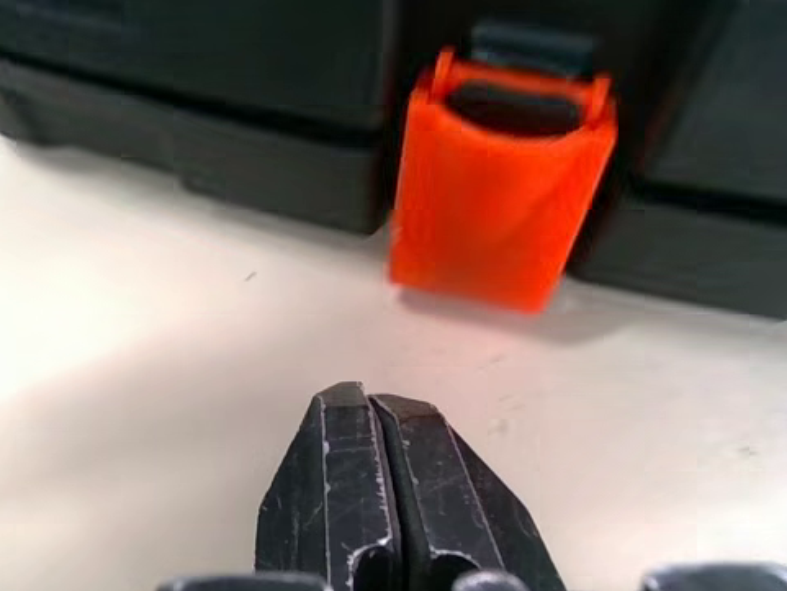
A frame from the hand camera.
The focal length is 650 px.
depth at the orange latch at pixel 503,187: 8.7 cm
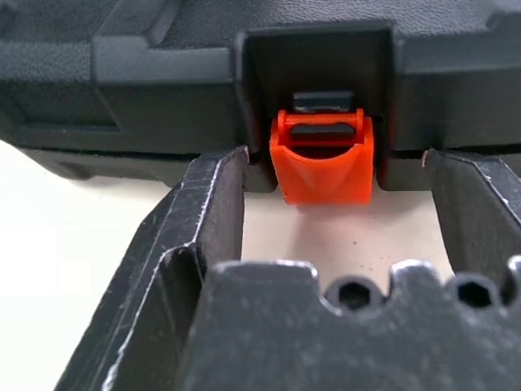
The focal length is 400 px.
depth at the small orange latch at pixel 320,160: 9.9 cm
